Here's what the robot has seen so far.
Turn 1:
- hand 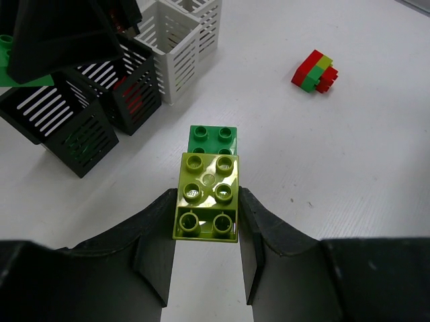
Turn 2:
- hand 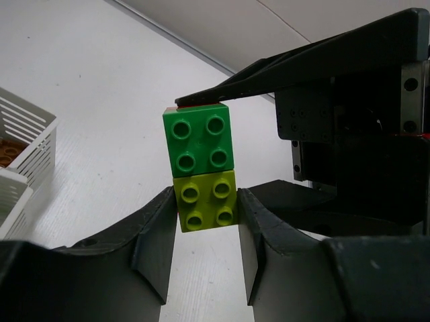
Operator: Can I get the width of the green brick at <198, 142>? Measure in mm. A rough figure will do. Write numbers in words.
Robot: thirty-one millimetres
